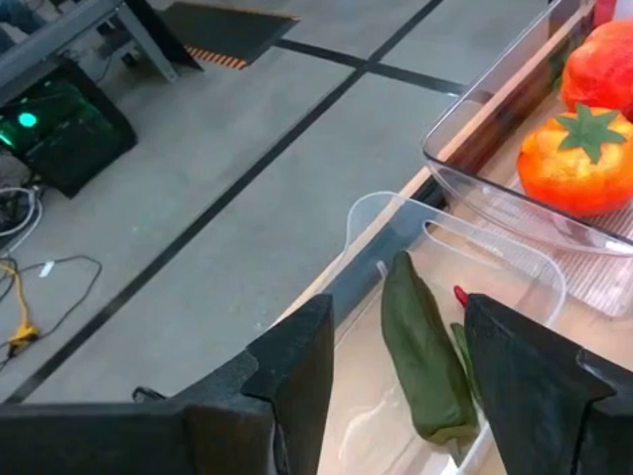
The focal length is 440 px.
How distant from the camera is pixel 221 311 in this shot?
1524 millimetres

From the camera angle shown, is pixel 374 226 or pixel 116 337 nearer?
pixel 374 226

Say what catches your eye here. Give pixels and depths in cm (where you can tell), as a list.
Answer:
- dark green pepper (423, 356): 25.4 cm
- orange toy pepper (585, 159): 26.0 cm
- clear plastic tub (511, 273)

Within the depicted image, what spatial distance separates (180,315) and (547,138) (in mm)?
1498

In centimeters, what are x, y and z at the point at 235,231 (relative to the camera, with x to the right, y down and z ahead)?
(-30.9, -2.3, 172.5)

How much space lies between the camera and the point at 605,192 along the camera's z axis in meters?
0.259

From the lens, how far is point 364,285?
33.0cm

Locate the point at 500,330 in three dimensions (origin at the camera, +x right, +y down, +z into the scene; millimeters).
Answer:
(36, 18, 81)

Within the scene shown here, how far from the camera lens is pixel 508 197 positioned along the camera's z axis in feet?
0.712

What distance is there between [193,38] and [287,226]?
1979 millimetres

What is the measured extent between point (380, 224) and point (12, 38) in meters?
2.769

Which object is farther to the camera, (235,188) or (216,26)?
(216,26)

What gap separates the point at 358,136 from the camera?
1.769 m

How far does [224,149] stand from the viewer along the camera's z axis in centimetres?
208.3

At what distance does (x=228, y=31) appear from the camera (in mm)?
2845

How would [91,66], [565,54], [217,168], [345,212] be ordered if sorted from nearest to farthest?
[565,54]
[345,212]
[217,168]
[91,66]

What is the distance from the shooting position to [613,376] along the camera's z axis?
60 millimetres

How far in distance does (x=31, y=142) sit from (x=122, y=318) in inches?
42.41
